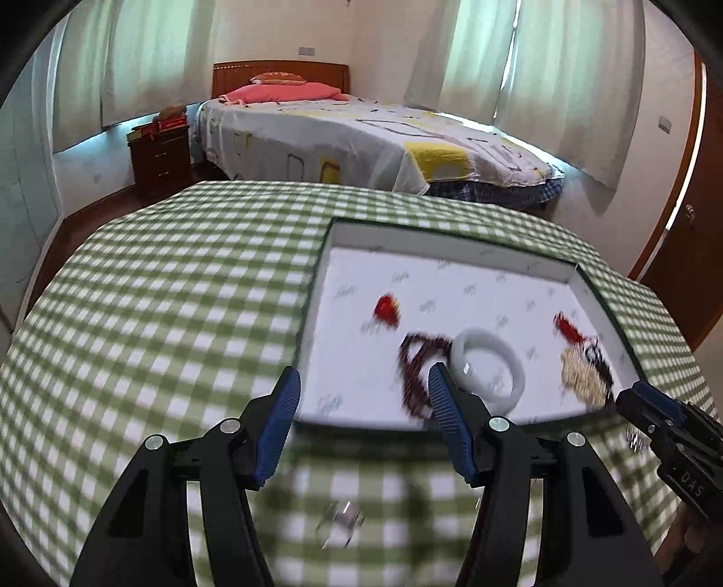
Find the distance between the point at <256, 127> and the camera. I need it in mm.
I'd estimate 867mm.
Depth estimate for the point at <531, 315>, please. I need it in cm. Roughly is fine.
26cm, roughly.
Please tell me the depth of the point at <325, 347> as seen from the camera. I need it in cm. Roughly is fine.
Around 20cm.
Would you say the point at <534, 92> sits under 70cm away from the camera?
no
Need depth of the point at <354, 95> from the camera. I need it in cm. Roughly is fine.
I'd say 217cm.
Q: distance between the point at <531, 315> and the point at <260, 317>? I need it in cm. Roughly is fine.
That's roughly 26cm.
